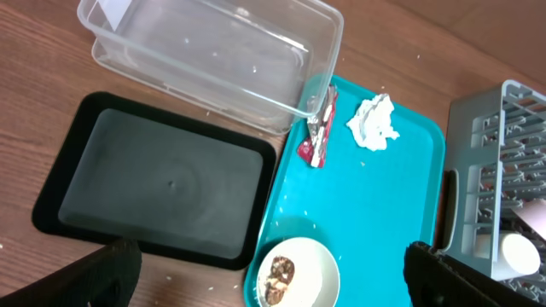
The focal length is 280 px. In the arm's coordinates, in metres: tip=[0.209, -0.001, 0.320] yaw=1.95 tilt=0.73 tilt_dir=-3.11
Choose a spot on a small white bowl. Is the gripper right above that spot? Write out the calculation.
Small white bowl: pixel (310, 255)
Spot straight below the gripper: (206, 224)
Gap right in the image ≈ 0.150 m
Gap up in the image ≈ -0.045 m
Image right, in the arm's axes = (cos(yaw), sin(yaw)) = (cos(1.95), sin(1.95)) = (-0.370, 0.929)
Image up, in the arm's axes = (-sin(yaw), cos(yaw)) = (-0.929, -0.370)
Move = gap right · image right + gap up · image up = 0.150 · (-0.370, 0.929) + (-0.045) · (-0.929, -0.370) = (-0.014, 0.156) m
Goal = tip + move = (0.209, -0.001) + (-0.014, 0.156) = (0.195, 0.155) m
Distance to move = √((-0.014)² + 0.156²) = 0.157 m
Lined up (within 0.02 m)? 0.157 ≥ 0.02, so no
